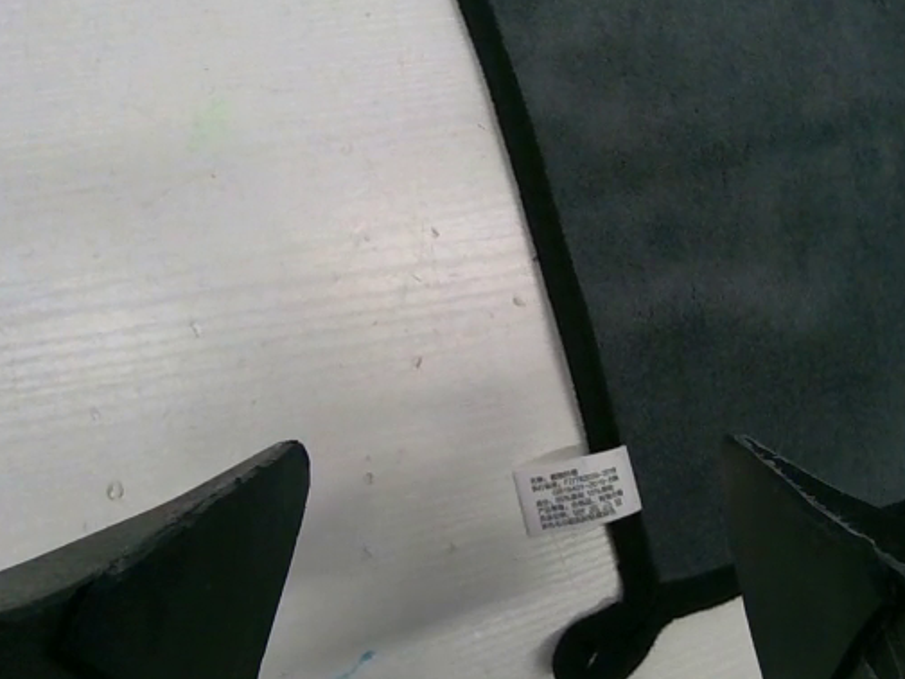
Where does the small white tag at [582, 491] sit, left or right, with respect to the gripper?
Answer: Right
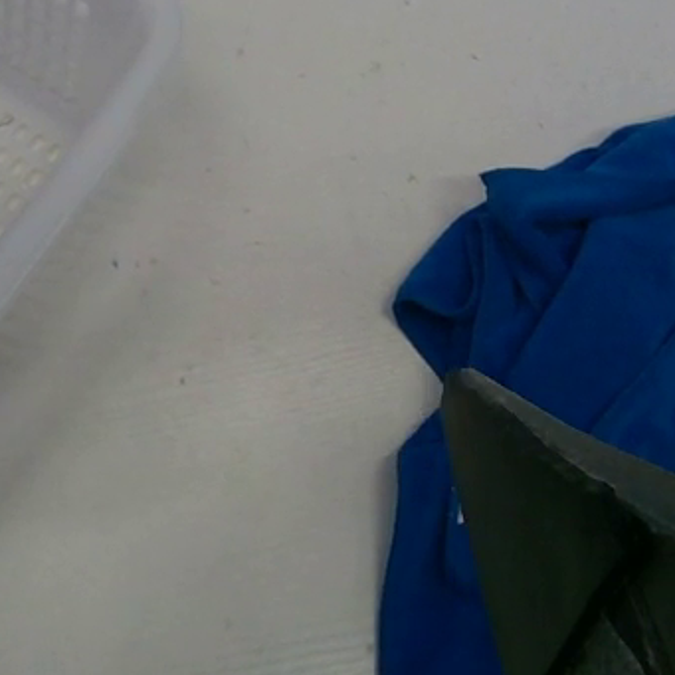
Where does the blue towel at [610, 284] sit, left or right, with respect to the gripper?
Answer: Right
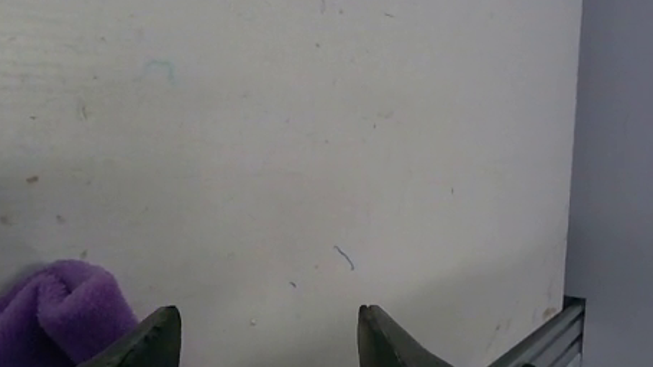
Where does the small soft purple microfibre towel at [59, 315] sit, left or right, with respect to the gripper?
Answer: Left
